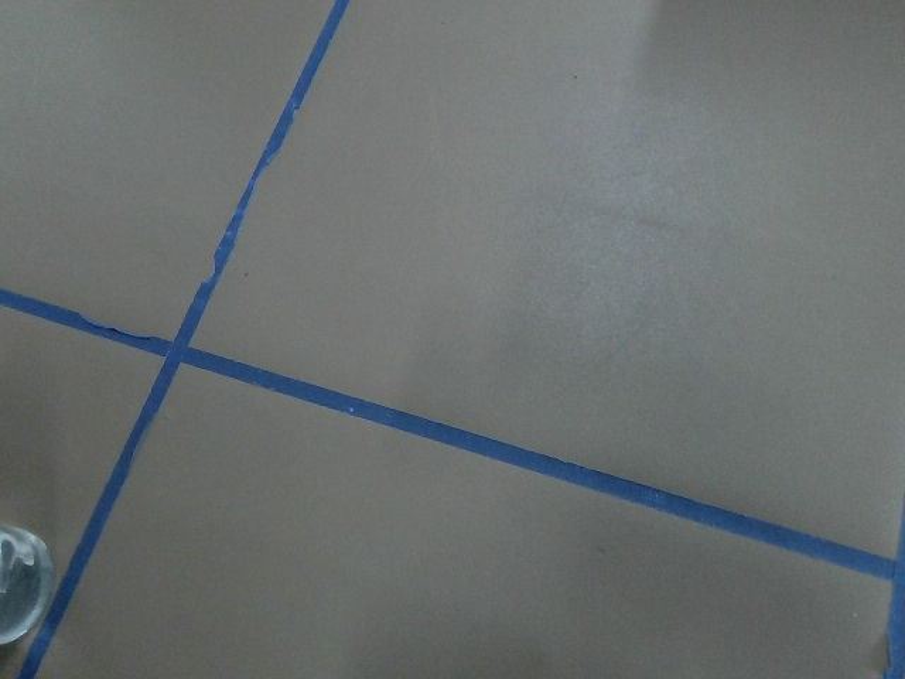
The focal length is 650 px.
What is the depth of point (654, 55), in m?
0.418
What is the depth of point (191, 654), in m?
0.332
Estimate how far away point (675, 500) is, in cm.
33.3
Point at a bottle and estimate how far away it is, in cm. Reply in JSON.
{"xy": [26, 566], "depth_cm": 34.5}
